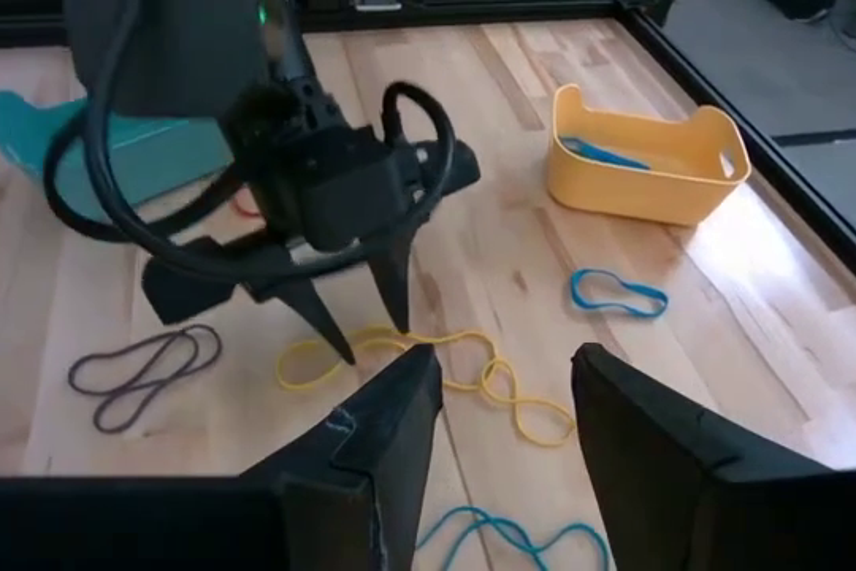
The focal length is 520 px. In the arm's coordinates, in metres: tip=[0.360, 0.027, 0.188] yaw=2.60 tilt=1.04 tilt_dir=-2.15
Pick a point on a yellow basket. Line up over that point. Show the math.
Yellow basket: at (691, 151)
Where the gripper would land: (459, 559)
Error right in the picture ≈ 0.204 m
Error up in the picture ≈ 0.327 m
Picture right, in the arm's axes = (cos(yaw), sin(yaw)) = (cos(2.60), sin(2.60)) = (-0.857, 0.516)
Picture up, in the arm's axes = (-sin(yaw), cos(yaw)) = (-0.516, -0.857)
Move = error right * picture right + error up * picture up = 0.204 * (-0.857, 0.516) + 0.327 * (-0.516, -0.857) = (-0.344, -0.175) m
Goal = tip + move = (0.360, 0.027) + (-0.344, -0.175) = (0.016, -0.148) m
Distance to move = sqrt((-0.344)^2 + (-0.175)^2) = 0.386 m
Lined up already (within 0.02 m)? 0.386 >= 0.02, so no
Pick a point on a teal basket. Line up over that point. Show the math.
Teal basket: at (170, 151)
Where the gripper would land: (459, 559)
Error right in the picture ≈ -0.214 m
Error up in the picture ≈ 0.248 m
Picture right, in the arm's axes = (cos(yaw), sin(yaw)) = (cos(2.60), sin(2.60)) = (-0.857, 0.516)
Picture up, in the arm's axes = (-sin(yaw), cos(yaw)) = (-0.516, -0.857)
Move = error right * picture right + error up * picture up = -0.214 * (-0.857, 0.516) + 0.248 * (-0.516, -0.857) = (0.055, -0.323) m
Goal = tip + move = (0.360, 0.027) + (0.055, -0.323) = (0.415, -0.296) m
Distance to move = sqrt(0.055^2 + (-0.323)^2) = 0.328 m
Lined up already (within 0.02 m)? 0.328 >= 0.02, so no
